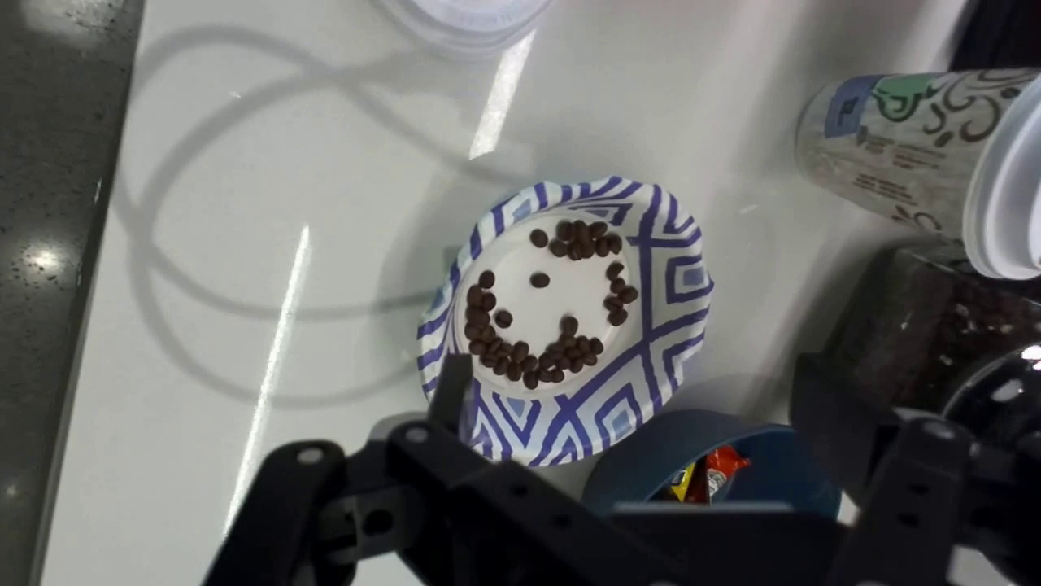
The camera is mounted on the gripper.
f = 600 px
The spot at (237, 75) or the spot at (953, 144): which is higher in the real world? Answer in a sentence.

Of the spot at (237, 75) and the spot at (953, 144), the spot at (953, 144) is higher.

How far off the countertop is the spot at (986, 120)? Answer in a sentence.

Measured up from the countertop, the spot at (986, 120) is at 10.0 cm.

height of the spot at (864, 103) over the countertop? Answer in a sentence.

Measured up from the countertop, the spot at (864, 103) is at 3.5 cm.

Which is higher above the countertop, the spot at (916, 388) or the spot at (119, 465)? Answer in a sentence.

Of the spot at (916, 388) and the spot at (119, 465), the spot at (916, 388) is higher.

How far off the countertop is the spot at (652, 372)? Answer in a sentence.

The spot at (652, 372) is 3.0 cm above the countertop.

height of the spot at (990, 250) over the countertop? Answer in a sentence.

Measured up from the countertop, the spot at (990, 250) is at 11.6 cm.

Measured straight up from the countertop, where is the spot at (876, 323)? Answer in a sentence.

Measured up from the countertop, the spot at (876, 323) is at 3.5 cm.

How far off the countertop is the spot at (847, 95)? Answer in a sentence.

Relative to the countertop, the height of the spot at (847, 95) is 2.2 cm.

